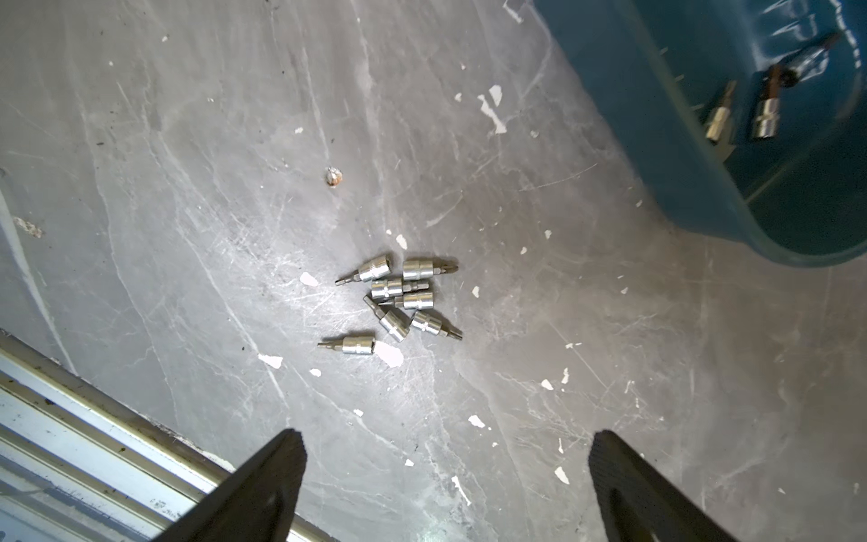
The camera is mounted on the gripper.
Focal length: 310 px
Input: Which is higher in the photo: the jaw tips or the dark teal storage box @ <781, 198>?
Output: The dark teal storage box @ <781, 198> is higher in the photo.
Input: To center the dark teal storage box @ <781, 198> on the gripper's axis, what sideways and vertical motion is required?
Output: Shift 19.0 centimetres right and 4.6 centimetres up.
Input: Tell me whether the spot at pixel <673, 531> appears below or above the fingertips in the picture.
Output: In the picture, the spot at pixel <673, 531> is below the fingertips.
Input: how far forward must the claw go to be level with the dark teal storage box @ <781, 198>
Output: The dark teal storage box @ <781, 198>: 10.9 centimetres.
